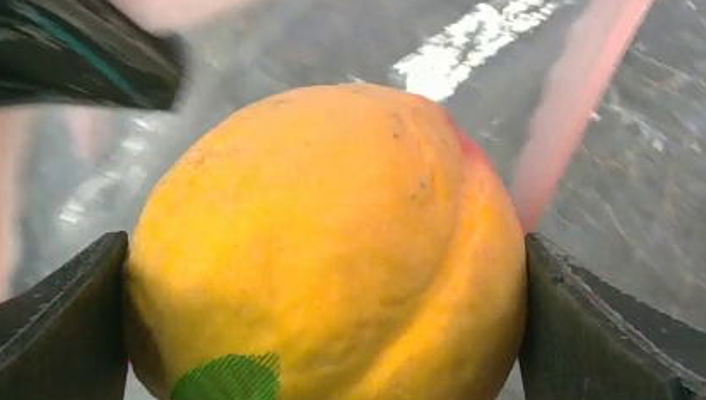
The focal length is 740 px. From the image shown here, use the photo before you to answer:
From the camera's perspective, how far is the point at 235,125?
131mm

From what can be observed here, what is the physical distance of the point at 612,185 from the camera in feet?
1.10

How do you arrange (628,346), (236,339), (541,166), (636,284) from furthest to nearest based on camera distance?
(541,166)
(636,284)
(236,339)
(628,346)

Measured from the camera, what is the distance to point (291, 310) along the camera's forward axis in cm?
11.1

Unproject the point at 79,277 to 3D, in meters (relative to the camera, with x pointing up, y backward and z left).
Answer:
(-0.012, -0.115, 0.043)

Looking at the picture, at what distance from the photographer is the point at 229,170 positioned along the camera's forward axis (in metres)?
0.12

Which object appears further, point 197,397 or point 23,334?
point 197,397

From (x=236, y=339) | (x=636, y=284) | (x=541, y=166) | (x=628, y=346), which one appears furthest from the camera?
(x=541, y=166)

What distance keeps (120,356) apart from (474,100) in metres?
0.27

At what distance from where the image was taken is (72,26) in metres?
0.14

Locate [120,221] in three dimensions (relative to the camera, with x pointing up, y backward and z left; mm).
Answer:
(-11, -396, 126)

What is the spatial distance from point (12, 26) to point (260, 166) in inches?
2.30

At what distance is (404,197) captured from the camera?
120mm

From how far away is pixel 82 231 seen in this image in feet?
1.33

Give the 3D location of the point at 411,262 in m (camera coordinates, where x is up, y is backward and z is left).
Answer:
(-0.010, -0.117, -0.009)

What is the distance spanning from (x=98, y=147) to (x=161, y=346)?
1.049 ft

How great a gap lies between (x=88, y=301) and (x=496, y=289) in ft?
0.21

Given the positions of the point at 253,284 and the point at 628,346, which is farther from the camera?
the point at 253,284

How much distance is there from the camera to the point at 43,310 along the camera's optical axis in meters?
0.10

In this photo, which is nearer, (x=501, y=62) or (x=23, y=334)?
(x=23, y=334)

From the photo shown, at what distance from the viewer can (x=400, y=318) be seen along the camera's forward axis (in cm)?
11.6
